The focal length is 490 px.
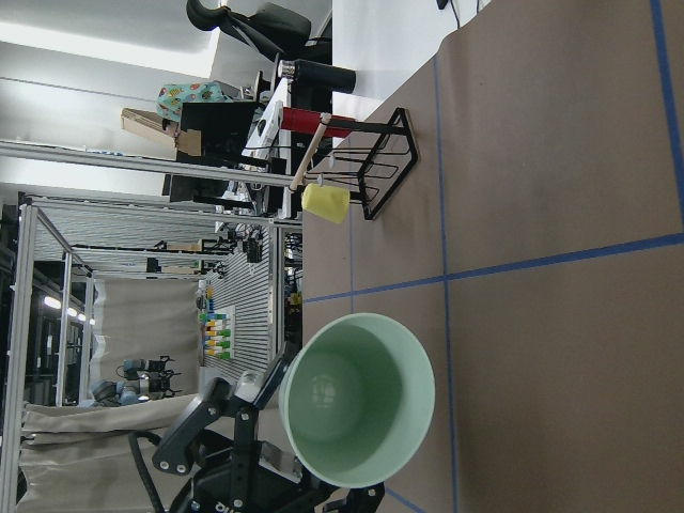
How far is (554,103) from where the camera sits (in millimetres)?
612

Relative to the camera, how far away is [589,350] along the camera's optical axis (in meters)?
0.55

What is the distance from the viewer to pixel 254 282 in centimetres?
239.3

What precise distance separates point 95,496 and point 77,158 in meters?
1.22

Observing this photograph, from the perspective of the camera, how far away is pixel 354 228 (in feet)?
3.92

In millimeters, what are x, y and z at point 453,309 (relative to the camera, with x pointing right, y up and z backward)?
(180, -88, -797)

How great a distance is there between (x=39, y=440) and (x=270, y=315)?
3.121ft

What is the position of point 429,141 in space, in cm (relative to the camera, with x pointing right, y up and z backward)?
(15.6, 20.4, -88.7)

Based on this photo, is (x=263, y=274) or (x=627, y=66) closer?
(x=627, y=66)

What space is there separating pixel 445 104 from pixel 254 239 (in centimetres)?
160.0

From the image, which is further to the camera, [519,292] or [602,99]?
[519,292]

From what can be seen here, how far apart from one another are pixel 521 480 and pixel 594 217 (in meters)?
0.35

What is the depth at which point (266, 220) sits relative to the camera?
2.16m

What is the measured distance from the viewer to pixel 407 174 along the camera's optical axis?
0.95 metres

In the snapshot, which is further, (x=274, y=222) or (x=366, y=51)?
(x=274, y=222)

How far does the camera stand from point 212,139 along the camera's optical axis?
2.31m

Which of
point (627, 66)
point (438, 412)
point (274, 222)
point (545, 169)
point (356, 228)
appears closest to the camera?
point (627, 66)

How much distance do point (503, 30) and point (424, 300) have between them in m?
0.45

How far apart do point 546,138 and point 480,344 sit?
30.5cm

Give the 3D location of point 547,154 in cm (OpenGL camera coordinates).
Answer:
(25.8, 12.6, -62.0)

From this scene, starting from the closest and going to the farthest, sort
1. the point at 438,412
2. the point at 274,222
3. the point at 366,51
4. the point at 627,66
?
the point at 627,66
the point at 438,412
the point at 366,51
the point at 274,222

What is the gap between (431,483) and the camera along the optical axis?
0.84 meters

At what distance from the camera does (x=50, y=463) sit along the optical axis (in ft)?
5.76
